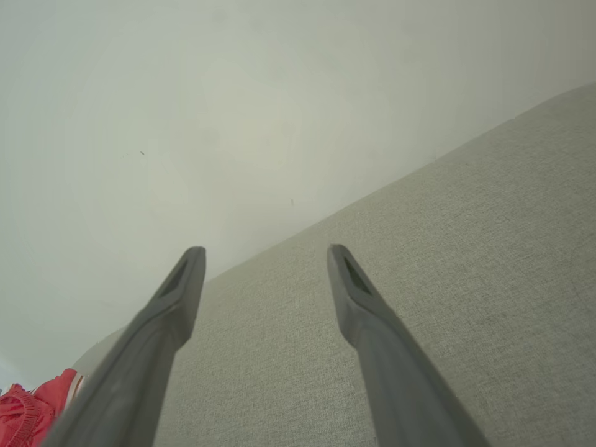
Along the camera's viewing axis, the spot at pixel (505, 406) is 6.6 in out.
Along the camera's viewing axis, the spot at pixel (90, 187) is 25.3 in out.
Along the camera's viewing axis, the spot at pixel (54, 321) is 32.6 in out.
